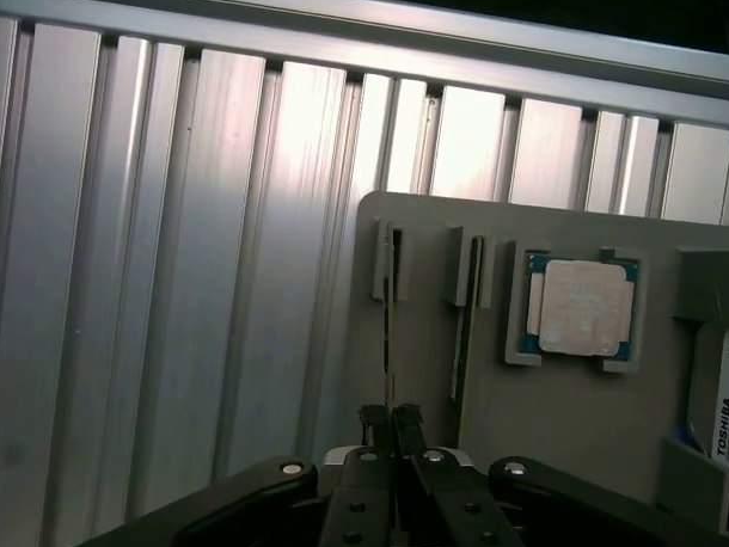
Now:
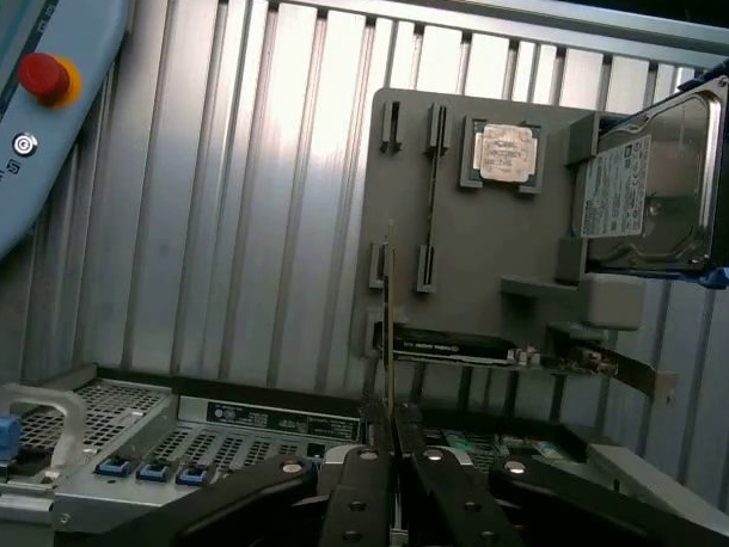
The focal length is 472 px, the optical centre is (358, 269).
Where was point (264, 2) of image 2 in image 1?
[178, 48]
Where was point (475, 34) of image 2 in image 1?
[526, 98]
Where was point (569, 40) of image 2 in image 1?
[679, 108]
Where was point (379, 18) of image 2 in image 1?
[369, 73]
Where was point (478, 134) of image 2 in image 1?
[536, 276]
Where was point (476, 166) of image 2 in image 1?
[531, 330]
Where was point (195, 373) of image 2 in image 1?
out of view
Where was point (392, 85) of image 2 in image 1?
[391, 183]
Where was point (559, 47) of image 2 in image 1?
[664, 119]
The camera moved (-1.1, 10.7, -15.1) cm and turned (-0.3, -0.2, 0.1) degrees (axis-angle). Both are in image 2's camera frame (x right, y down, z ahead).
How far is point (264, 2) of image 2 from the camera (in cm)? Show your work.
Same point in image 1: (178, 48)
Lens distortion: small
With the camera's turn undone = (178, 48) rotated by (0.3, 0.2, -0.1) degrees = (179, 46)
Disparity in x = 179 − 264 = -85 px
Pixels from centre = 179 − 358 = -179 px
Depth = (focal length × move right − pixels from centre × move ahead) ÷ disparity = (472 × (-1.1) − (-179) × (-15.1)) ÷ (-85) = (-519.2 − 2702.9) ÷ (-85) = -3222.1 ÷ (-85) = 37.9 cm
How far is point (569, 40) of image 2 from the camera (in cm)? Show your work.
Same point in image 1: (679, 108)
Lens distortion: small
With the camera's turn undone = (679, 108) rotated by (0.3, 0.2, -0.1) degrees = (682, 104)
Disparity in x = 682 − 569 = 113 px
Pixels from centre = 682 − 358 = 324 px
Depth = (focal length × move right − pixels from centre × move ahead) ÷ disparity = (472 × (-1.1) − 324 × (-15.1)) ÷ 113 = (-519.2 − (-4892.4)) ÷ 113 = 4373.2 ÷ 113 = 38.7 cm
